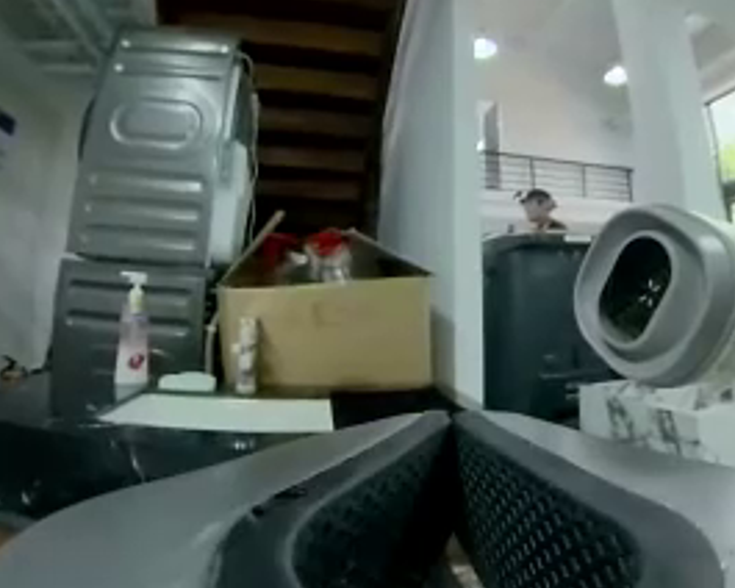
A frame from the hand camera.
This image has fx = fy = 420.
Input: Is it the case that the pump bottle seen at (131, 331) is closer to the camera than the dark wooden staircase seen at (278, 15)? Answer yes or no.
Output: yes
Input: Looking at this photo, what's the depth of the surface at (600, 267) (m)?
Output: approximately 0.150 m
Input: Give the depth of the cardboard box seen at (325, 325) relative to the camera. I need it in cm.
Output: approximately 109.4 cm
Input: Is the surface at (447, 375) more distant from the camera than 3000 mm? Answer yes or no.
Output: no
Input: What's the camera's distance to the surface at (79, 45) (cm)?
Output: approximately 230.6 cm
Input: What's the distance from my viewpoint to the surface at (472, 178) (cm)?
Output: approximately 139.1 cm
